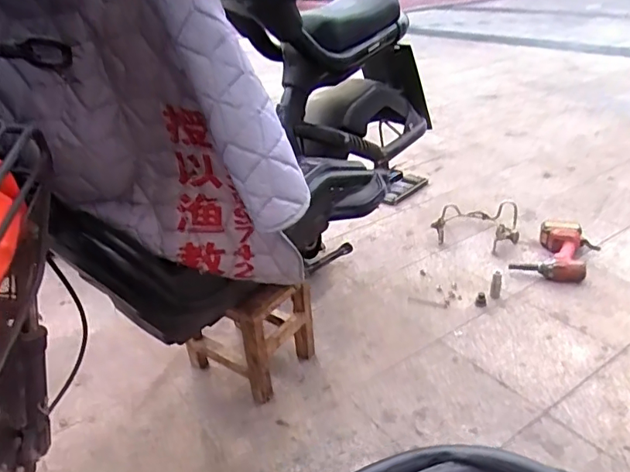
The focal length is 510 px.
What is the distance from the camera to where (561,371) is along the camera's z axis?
3.915 ft

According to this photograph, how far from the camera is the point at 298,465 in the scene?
3.378 feet

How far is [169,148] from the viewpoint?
2.717ft

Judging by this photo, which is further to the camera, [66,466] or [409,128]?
[409,128]

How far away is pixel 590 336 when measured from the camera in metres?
1.283

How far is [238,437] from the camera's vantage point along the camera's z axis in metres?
1.103

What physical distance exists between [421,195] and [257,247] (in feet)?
4.354

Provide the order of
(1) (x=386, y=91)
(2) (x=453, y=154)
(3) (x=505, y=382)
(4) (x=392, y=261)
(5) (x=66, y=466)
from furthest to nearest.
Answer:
(2) (x=453, y=154), (4) (x=392, y=261), (1) (x=386, y=91), (3) (x=505, y=382), (5) (x=66, y=466)

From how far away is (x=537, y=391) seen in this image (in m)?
1.145

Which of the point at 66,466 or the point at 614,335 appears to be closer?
the point at 66,466

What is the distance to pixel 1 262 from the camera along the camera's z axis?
0.502 meters

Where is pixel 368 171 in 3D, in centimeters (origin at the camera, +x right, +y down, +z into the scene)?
(12.6, -15.2, 120.7)

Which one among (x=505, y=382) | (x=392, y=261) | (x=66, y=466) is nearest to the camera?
(x=66, y=466)

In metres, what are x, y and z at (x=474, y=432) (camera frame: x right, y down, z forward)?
(0.332, 0.409, 1.068)

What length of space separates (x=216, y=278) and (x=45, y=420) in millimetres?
350

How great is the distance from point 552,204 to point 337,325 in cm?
103.1

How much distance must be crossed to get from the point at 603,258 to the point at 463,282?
0.466 m

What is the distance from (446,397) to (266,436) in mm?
406

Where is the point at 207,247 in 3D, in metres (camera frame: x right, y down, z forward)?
(-0.184, 0.020, 0.876)

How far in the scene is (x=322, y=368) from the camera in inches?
48.96

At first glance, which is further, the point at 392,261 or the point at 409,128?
the point at 392,261

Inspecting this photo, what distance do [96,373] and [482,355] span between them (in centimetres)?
95.9

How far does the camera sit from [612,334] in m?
1.282
